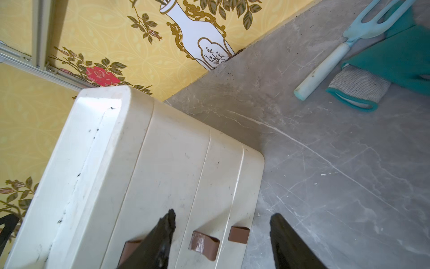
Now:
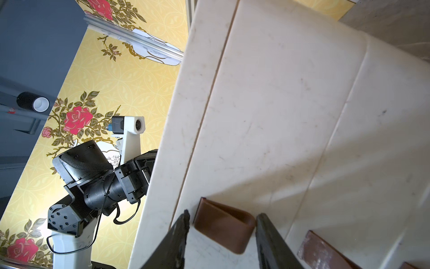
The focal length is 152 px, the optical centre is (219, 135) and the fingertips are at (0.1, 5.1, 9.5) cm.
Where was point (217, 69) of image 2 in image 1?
[138, 154]
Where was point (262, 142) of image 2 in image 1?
[166, 191]
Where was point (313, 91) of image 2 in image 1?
[190, 158]
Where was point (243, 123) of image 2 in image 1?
[155, 183]
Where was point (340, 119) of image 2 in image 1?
[203, 169]
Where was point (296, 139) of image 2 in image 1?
[184, 184]
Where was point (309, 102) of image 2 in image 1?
[189, 164]
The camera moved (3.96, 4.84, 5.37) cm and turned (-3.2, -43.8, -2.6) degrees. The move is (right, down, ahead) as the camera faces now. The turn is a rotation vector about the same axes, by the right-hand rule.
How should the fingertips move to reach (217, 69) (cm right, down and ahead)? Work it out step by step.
Match in image 1: (138, 154)
Lens distortion: small
With the camera's turn undone = (138, 154) rotated by (3.2, 43.8, 2.6) degrees = (261, 143)
Shift in y = 143 − 69 = 74 px
Pixels from centre = 143 − 135 = 8 px
Depth = (focal length × move down − pixels from centre × move ahead) / shift = (152 × 4.84 − 8 × 5.37) / 74 = (735.68 − 42.96) / 74 = 692.72 / 74 = 9.4 cm
Right of the camera ≈ -0.1 cm
Down from the camera ≈ -3.8 cm
From the fingertips = (right, down, depth) − fingertips = (-0.1, -3.8, 9.4) − (0.1, 5.1, 9.5) = (-0.2, -8.9, -0.1) cm
Would closing now pinch that exact spot? no
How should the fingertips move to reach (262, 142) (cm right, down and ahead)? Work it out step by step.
Match in image 1: (166, 191)
Lens distortion: small, but non-square pixels can throw off triangulation
Estimated depth ≈ 9.3 cm
Right of the camera = (x − centre x) × depth / focal length = (262 − 219) × 9.3 / 152 = 2.6 cm
Down from the camera = (y − centre y) × depth / focal length = (142 − 135) × 9.3 / 152 = 0.4 cm
From the fingertips = (right, down, depth) − fingertips = (2.6, 0.4, 9.3) − (0.1, 5.1, 9.5) = (2.5, -4.7, -0.2) cm
Would closing now pinch that exact spot? no
